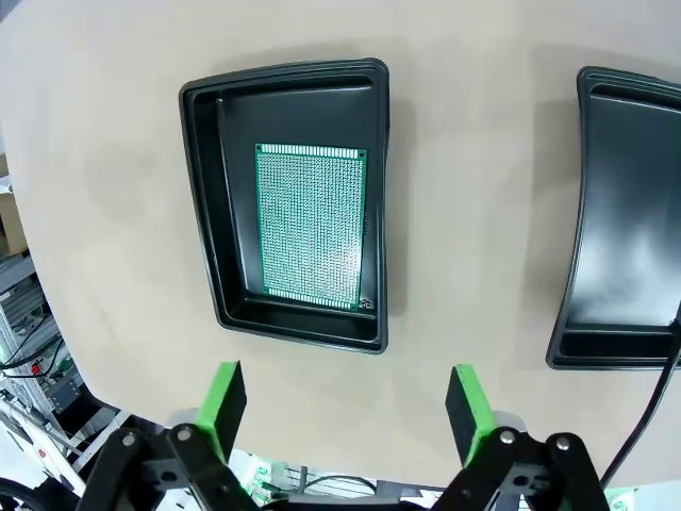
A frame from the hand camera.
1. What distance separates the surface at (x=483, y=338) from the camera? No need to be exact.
27 centimeters.
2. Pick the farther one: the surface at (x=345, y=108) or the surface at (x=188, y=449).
The surface at (x=345, y=108).
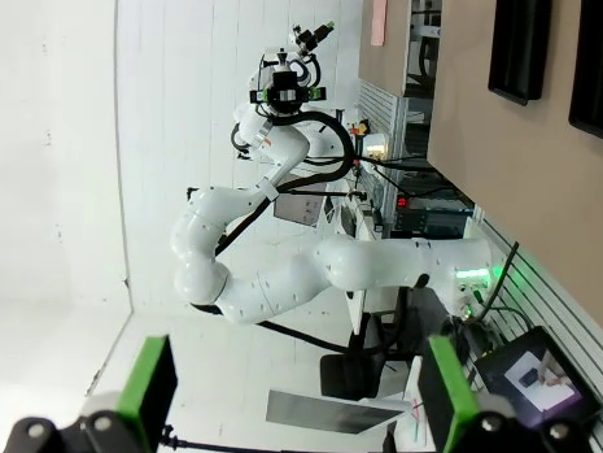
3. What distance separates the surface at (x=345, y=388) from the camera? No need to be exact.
296 centimeters.
